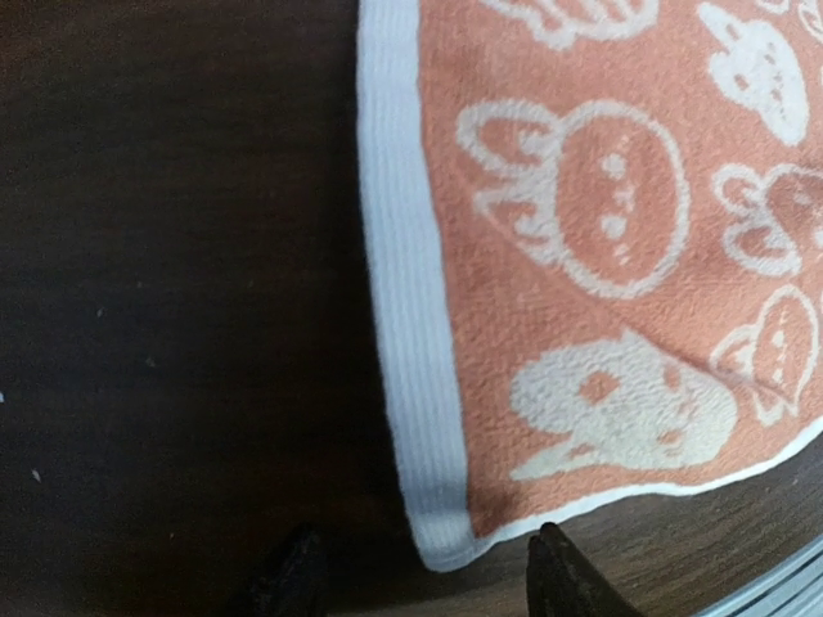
Work out how far the gripper fingertips are from the towel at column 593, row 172. Use cm. Round it. Digits only. Answer: 10
